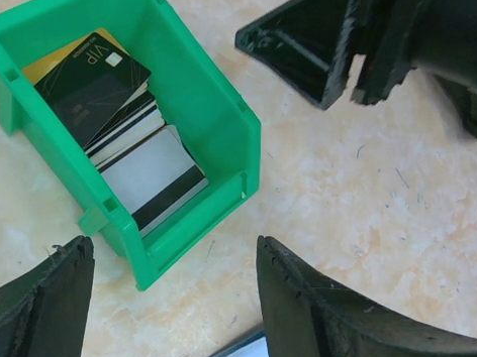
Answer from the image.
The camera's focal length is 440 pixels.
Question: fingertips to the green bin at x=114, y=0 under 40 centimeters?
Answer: Yes

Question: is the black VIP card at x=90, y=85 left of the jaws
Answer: Yes

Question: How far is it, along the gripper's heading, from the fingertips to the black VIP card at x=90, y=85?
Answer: 171 millimeters

